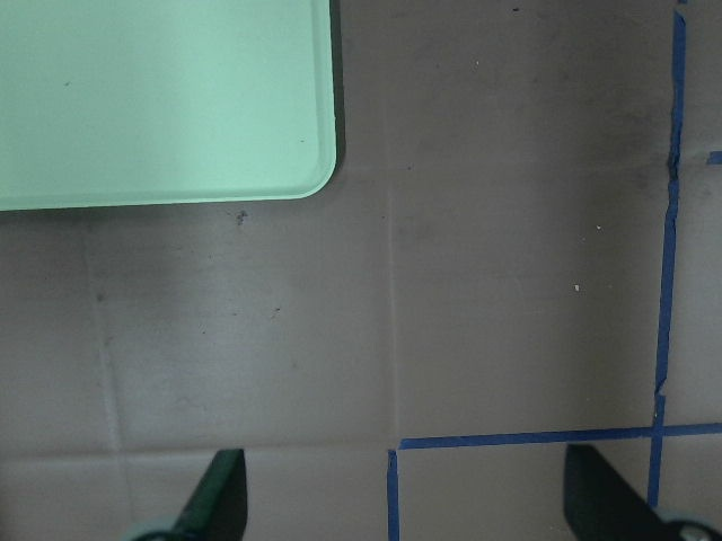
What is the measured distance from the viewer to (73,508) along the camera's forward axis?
47.8 cm

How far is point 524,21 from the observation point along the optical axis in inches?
15.87

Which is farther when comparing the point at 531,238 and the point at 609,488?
the point at 531,238

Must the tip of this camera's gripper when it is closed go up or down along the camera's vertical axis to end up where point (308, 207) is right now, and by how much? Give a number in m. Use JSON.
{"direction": "up", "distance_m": 0.110}

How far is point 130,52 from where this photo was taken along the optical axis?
401 mm

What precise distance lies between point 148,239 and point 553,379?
367 mm

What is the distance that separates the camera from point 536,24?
0.404m

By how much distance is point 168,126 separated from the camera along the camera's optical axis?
413mm

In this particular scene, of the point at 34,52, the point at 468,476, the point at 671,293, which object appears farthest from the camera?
the point at 468,476

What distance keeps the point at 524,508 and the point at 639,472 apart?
0.111m

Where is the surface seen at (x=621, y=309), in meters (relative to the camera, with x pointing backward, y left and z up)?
(-0.451, -0.223, -0.032)

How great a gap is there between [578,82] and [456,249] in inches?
6.37

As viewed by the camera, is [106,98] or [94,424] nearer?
[106,98]

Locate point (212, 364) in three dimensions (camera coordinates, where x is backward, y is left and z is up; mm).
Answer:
(-454, 130, -80)

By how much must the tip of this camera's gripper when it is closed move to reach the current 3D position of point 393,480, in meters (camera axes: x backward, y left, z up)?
(-0.319, -0.016, -0.133)

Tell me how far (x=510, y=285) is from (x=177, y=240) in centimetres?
28.1

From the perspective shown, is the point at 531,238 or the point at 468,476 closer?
the point at 531,238

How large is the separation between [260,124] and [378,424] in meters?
0.276

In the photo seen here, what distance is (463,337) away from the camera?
1.487 feet

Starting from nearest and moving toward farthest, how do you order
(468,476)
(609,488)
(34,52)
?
(609,488), (34,52), (468,476)

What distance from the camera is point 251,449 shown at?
47.0cm

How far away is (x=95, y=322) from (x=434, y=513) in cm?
34.8

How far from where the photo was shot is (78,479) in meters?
0.473

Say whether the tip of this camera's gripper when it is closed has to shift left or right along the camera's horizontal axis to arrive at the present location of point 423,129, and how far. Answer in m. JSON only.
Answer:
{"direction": "right", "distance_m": 0.036}

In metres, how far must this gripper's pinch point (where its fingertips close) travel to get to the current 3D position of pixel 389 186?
0.295

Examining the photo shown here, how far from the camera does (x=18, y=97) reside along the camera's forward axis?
0.406 metres

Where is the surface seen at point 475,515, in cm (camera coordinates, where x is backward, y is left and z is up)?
(-48.8, -10.5, -22.8)
